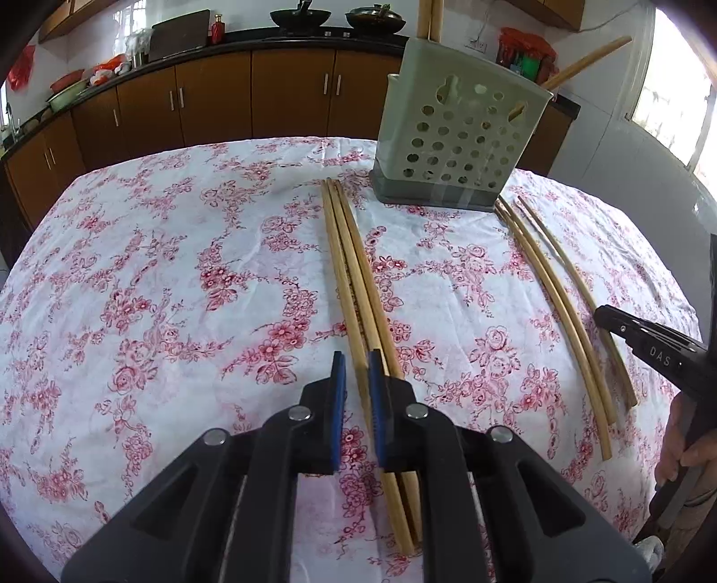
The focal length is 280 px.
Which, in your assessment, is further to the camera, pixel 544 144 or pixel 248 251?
pixel 544 144

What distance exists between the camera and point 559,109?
43.16 inches

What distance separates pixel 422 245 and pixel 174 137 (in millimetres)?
1509

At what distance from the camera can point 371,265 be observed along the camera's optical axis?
184 mm

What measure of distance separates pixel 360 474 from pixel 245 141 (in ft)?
1.18

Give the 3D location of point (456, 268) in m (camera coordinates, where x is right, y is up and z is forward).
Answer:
(0.074, 0.018, 0.194)

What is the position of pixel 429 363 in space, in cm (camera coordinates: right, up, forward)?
(4.0, -3.9, 14.5)

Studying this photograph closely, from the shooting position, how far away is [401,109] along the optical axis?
16.8 centimetres

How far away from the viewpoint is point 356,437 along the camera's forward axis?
0.379 ft

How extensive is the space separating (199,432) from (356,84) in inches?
55.58

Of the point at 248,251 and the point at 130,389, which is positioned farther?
the point at 248,251

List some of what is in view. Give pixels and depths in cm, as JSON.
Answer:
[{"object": "pale green perforated utensil holder", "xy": [457, 130], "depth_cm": 18.2}, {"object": "tablecloth", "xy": [157, 292], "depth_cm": 14.6}]

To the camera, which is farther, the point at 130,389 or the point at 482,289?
the point at 482,289

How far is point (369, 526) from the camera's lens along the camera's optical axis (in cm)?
8.9

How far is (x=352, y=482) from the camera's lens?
10.2 centimetres

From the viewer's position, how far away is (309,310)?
0.16m

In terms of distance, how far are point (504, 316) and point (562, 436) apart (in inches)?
3.73

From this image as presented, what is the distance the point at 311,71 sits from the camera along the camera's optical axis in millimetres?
950
